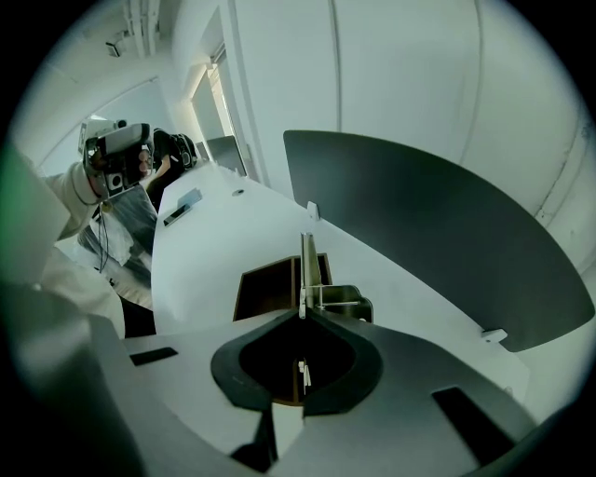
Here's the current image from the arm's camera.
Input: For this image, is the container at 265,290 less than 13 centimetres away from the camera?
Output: Nope
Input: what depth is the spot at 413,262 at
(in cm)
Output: 26 centimetres.
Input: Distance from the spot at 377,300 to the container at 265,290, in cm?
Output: Somewhere around 25 centimetres.
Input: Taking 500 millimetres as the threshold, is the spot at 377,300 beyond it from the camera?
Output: Nope
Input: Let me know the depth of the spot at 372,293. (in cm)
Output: Estimated at 27 centimetres.
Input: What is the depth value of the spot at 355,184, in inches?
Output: 11 inches or so.
